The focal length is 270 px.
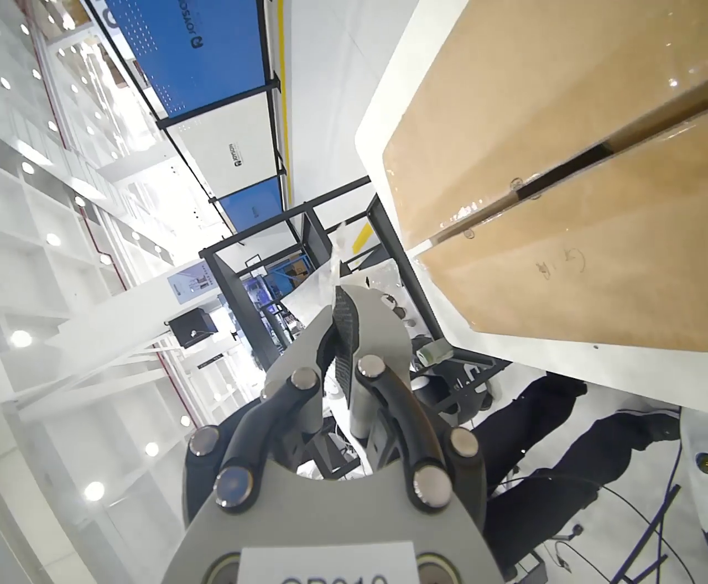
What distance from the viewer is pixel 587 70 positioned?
0.098 m

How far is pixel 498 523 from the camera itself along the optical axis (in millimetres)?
636

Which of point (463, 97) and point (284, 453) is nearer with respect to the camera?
point (284, 453)

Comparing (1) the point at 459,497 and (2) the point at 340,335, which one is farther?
(2) the point at 340,335

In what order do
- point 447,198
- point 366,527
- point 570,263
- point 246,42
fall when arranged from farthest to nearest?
point 246,42, point 447,198, point 570,263, point 366,527

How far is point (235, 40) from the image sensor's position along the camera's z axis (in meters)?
1.534

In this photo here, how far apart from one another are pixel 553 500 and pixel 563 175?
0.875m

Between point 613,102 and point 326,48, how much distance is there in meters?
1.762

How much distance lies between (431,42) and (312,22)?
146.7 cm

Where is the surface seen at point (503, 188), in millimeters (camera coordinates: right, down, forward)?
(100, -69, 162)

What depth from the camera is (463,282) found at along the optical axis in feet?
0.890

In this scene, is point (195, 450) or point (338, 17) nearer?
point (195, 450)

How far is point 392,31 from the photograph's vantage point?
0.936m

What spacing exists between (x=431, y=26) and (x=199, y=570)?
522 millimetres

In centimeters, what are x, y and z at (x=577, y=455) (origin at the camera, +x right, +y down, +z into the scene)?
(67.5, 45.4, 73.3)

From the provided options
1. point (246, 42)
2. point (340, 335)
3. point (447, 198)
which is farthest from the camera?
point (246, 42)

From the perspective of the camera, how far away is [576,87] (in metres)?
0.105

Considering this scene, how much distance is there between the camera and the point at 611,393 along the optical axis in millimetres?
857

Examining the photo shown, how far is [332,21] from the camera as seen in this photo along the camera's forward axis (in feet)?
3.791

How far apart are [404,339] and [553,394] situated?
110.5 centimetres

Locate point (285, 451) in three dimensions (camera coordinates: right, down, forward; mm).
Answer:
(-17, 44, 76)

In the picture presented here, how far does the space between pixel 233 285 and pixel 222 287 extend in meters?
0.047

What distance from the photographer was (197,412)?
4.732 meters
